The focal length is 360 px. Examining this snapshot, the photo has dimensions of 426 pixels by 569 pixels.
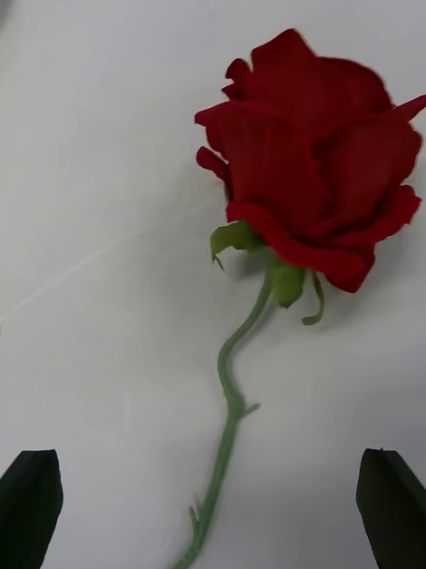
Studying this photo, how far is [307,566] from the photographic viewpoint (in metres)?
0.168

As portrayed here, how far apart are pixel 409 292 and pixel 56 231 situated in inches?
6.81

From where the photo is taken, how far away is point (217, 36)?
171mm

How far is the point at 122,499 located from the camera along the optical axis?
176 mm

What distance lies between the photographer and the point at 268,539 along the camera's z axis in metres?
0.170

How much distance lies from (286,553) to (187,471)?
0.061m

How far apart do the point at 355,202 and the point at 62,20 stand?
175 mm

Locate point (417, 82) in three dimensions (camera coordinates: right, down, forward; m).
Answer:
(0.095, -0.094, 0.163)

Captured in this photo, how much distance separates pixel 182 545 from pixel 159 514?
0.019 m

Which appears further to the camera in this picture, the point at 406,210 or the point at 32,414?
the point at 32,414

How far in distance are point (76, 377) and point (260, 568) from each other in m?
0.129

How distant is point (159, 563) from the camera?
0.572 ft

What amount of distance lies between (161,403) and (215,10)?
194 millimetres

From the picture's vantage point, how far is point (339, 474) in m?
0.167

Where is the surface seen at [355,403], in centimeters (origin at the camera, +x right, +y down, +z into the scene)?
(6.7, 5.6, 16.6)

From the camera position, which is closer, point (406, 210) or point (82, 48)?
point (406, 210)

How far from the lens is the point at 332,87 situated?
108mm

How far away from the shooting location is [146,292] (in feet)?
0.573

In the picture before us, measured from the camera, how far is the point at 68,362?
0.178 meters

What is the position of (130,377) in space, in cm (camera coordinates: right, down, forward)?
(-4.1, 4.6, 17.5)

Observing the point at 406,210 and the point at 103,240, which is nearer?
the point at 406,210
